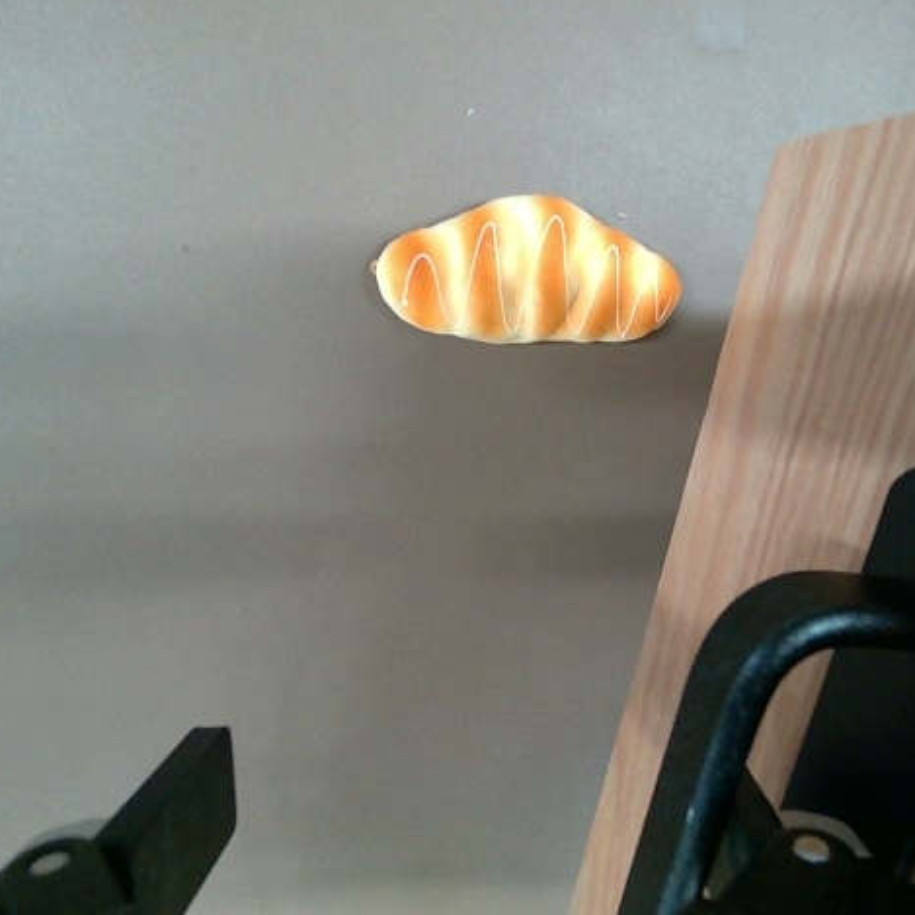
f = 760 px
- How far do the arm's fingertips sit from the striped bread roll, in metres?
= 0.198
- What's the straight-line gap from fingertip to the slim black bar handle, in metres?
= 0.072
